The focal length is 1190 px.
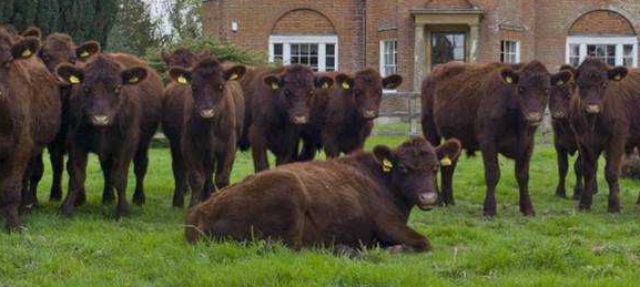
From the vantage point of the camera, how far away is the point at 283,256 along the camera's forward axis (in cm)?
887

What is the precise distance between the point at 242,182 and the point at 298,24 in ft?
112

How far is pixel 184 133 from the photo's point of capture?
1345 centimetres

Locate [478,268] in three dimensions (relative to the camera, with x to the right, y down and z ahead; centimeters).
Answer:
(118, 94, 886)

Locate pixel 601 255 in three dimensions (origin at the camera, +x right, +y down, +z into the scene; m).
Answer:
(2.26, 0.90, 9.45)

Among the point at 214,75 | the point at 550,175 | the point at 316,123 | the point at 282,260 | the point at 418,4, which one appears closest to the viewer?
the point at 282,260

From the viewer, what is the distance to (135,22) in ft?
172

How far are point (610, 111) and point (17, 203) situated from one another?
707cm

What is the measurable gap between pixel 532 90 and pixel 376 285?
6.29m

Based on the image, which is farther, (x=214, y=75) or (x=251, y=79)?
(x=251, y=79)

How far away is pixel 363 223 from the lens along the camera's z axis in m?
10.1

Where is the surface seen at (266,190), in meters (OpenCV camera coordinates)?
(-0.42, 0.37, 9.69)

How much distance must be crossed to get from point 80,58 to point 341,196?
6077 mm

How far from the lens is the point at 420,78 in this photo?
1592 inches

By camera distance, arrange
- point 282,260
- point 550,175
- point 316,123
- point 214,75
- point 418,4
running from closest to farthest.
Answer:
point 282,260
point 214,75
point 316,123
point 550,175
point 418,4

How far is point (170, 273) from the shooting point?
8.45 metres

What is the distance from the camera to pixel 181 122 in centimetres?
1430

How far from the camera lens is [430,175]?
10778mm

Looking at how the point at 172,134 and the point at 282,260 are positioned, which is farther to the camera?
the point at 172,134

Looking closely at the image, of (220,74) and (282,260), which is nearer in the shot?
(282,260)

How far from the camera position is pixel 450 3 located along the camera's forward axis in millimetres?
40864

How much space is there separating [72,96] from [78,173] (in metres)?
0.84

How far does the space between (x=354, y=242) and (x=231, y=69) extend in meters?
4.35
